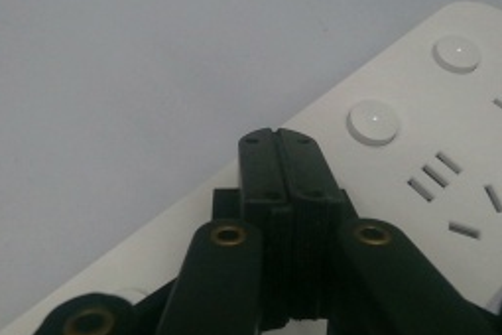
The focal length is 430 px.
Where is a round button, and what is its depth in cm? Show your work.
Location: (373, 121)
Endpoints: (349, 111), (396, 135)
Apparent size = √((396 - 349)² + (135 - 111)²) = 53 px
Physical size ≈ 1.5 cm
Depth = focal length × physical size / apparent size = 430 × 1.5 / 53 = 12.2 cm
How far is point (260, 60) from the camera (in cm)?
18.1
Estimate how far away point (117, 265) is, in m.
0.103
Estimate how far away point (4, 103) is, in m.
0.166
